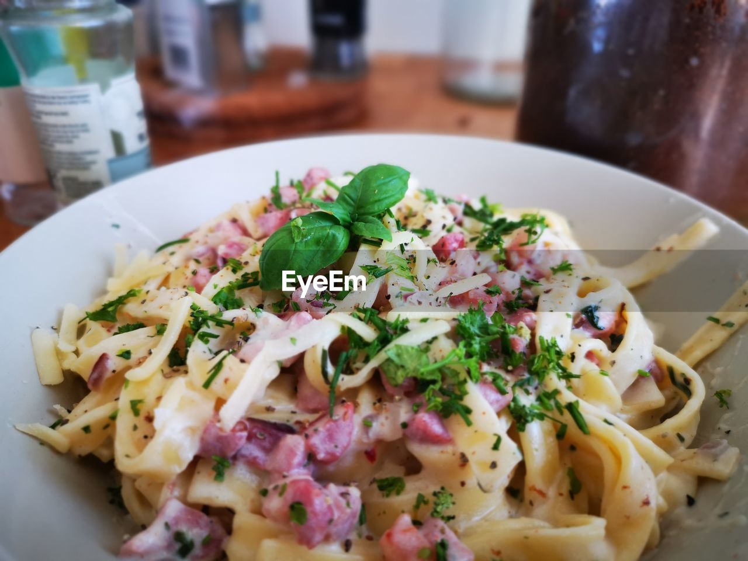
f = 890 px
Does the diced ham at (317, 509) fit in 3 cm of space side to side? True or false?
=> true
If you measured the diced ham at (317, 509) with a tape, what would you get along its longest side in centimeters? A rough figure will do. Number only.
=> 2
Give me a length estimate for the basil sprig at (333, 225). Report lengths in centimeters. A rough figure will do. Number only.
=> 5
checking depth order, the basil sprig at (333, 225) or the diced ham at (317, 509) nearer the camera?
=> diced ham
Depth estimate for the fresh basil leaf at (302, 248), please. Report lengths in centimeters. A rough figure will do. Number only.
=> 23
